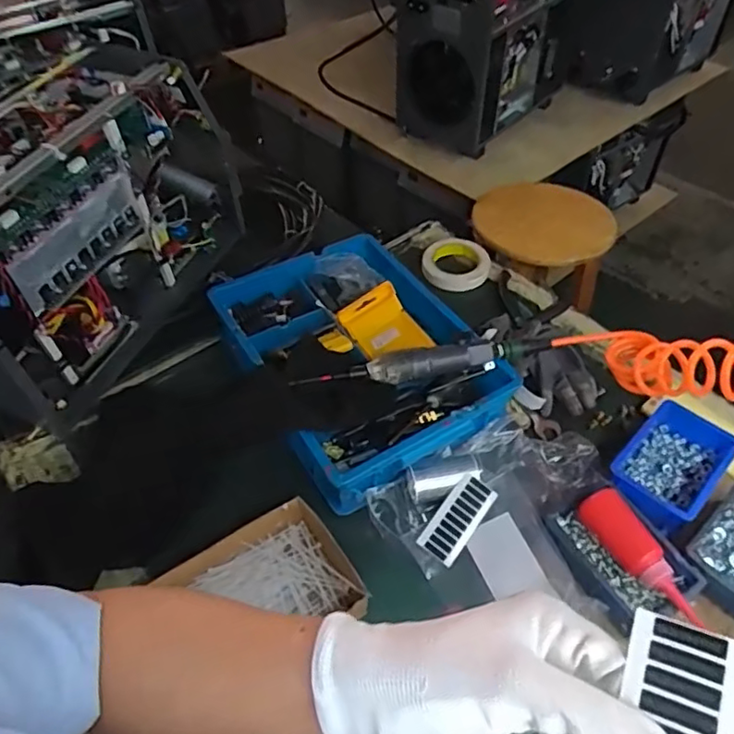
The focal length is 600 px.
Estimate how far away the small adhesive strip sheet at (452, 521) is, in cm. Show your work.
Edge pixels: (484, 482), (432, 556)
Physical size ~ 10.1 cm
Size in the image = sqrt((484 - 432)**2 + (556 - 482)**2) = 90 px
Distance from the camera = focal length * physical size / size in the image = 600 * 10.1 / 90 = 67.3 cm
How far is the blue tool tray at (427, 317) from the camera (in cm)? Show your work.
Edge pixels: (218, 284), (361, 508)
Physical size ~ 35.3 cm
Size in the image = sqrt((361 - 218)**2 + (508 - 284)**2) = 266 px
Distance from the camera = focal length * physical size / size in the image = 600 * 35.3 / 266 = 79.6 cm
